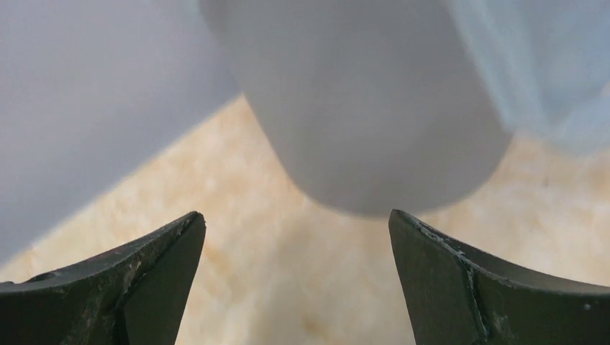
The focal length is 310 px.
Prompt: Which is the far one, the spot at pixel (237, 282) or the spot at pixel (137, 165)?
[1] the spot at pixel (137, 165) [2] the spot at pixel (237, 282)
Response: 1

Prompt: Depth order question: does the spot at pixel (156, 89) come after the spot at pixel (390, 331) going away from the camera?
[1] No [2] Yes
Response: 2

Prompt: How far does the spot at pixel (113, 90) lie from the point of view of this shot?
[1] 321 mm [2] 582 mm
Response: 1

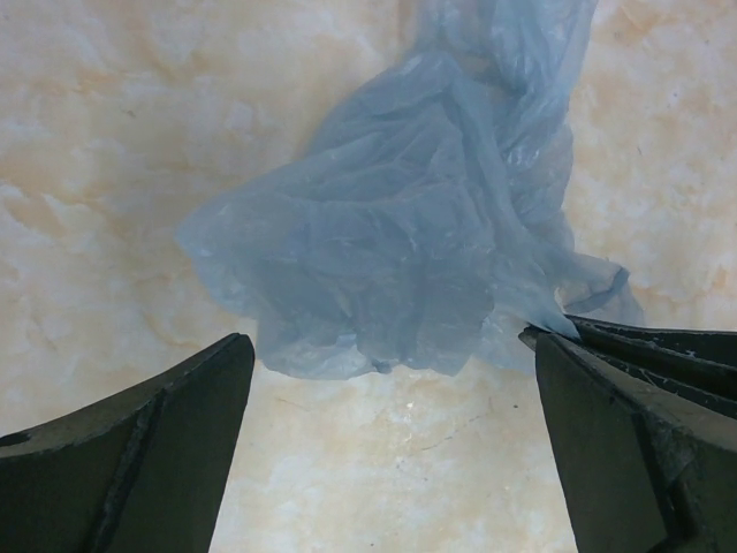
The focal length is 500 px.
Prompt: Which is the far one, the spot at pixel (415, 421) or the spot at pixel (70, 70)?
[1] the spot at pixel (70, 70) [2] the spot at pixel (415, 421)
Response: 2

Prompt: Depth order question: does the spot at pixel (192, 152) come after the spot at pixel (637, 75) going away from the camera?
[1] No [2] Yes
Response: 1

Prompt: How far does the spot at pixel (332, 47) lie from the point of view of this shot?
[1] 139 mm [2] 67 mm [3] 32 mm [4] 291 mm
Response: 4

